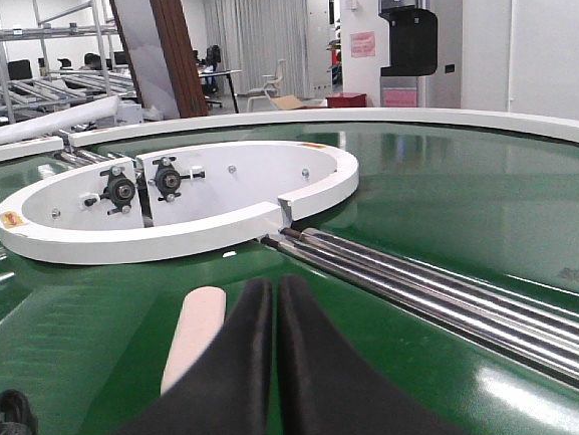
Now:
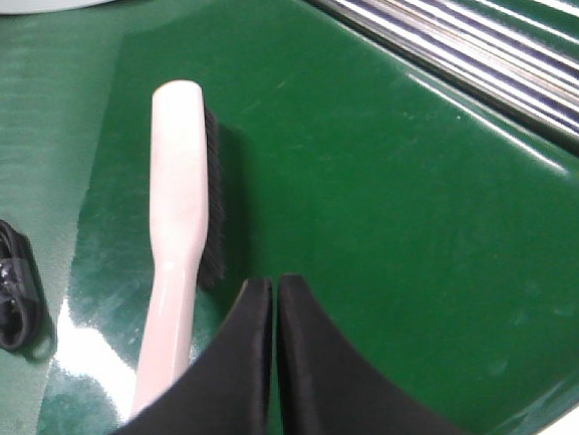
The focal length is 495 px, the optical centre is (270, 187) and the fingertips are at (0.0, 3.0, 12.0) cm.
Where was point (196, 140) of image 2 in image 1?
[214, 322]
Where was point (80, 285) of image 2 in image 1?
out of view
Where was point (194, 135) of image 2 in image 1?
[213, 319]
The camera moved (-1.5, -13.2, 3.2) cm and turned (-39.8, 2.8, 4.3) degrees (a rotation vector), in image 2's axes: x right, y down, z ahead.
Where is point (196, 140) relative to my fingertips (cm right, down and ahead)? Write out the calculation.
In image 1: (214, 322)
Lens distortion: small
Corrected for the turn = (214, 322) rotated by (39.8, -2.8, -4.3) degrees = (181, -34)
Shift in y = -34 - 140 = -174 px
Pixels from centre = -34 - 187 = -221 px
Depth = (focal length · move down - pixels from centre · move ahead) / shift = (495 · (-13.2) - (-221) · 3.2) / (-174) = (-6534 - (-707.2)) / (-174) = -5826.8 / (-174) = 33.5 cm
Right of the camera = (x - centre x) · depth / focal length = (196 - 270) · 33.5 / 495 = -5.0 cm
Down from the camera = (y - centre y) · depth / focal length = (140 - 187) · 33.5 / 495 = -3.2 cm
From the fingertips = (right, down, depth) - fingertips = (-5.0, -3.2, 33.5) - (0.0, 3.0, 12.0) = (-5.0, -6.2, 21.5) cm
Between the fingers? no
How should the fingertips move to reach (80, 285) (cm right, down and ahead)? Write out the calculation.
In image 1: out of view, so can't triangulate
Depth by eye ≈ 35.0 cm
Right of the camera = (x - centre x) · depth / focal length = (80 - 270) · 35.0 / 495 = -13.4 cm
Down from the camera = (y - centre y) · depth / focal length = (285 - 187) · 35.0 / 495 = 6.9 cm
From the fingertips = (right, down, depth) - fingertips = (-13.4, 6.9, 35.0) - (0.0, 3.0, 12.0) = (-13.4, 3.9, 23.0) cm
Between the fingers? no
